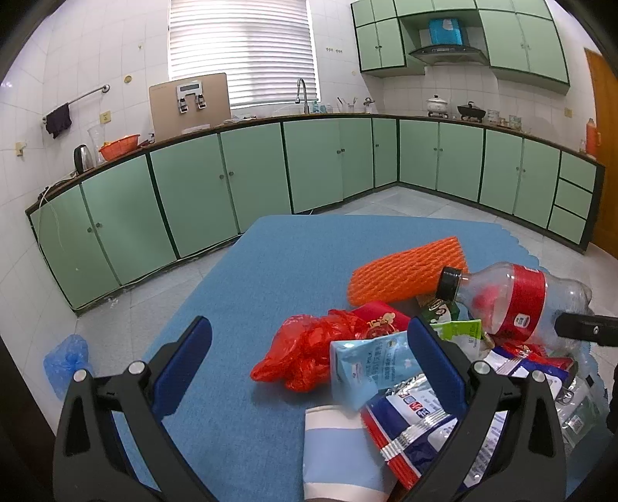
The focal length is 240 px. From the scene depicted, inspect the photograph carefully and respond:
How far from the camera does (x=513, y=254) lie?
303 millimetres

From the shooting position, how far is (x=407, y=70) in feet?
6.213

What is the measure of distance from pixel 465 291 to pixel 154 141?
1.654 metres

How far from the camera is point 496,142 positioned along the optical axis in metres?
1.353

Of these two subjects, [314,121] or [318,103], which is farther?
[318,103]

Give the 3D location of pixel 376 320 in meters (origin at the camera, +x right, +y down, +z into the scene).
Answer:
(0.057, 0.059, 0.199)

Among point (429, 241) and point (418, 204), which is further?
point (418, 204)

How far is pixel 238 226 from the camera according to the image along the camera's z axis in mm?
1514

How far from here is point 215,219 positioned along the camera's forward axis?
1393mm

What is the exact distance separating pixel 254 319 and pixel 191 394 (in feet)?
0.383

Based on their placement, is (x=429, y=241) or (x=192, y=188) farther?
(x=192, y=188)

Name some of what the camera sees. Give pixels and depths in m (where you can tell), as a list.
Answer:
- green carton (440, 309): 0.192 m
- orange foam net sleeve (406, 270)
- light blue carton (367, 366): 0.149 m
- red plastic bag (309, 347): 0.171 m
- blue mat (270, 270): 0.353 m
- paper cup (336, 448): 0.108 m

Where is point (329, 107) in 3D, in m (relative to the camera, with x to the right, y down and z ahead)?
(0.184, -1.518, 2.120)

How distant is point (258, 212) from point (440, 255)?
1.463 meters

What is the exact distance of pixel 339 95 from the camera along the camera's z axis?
213.8 cm

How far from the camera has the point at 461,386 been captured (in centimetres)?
6.1

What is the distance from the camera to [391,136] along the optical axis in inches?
82.32

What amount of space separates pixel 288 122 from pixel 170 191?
0.881 meters
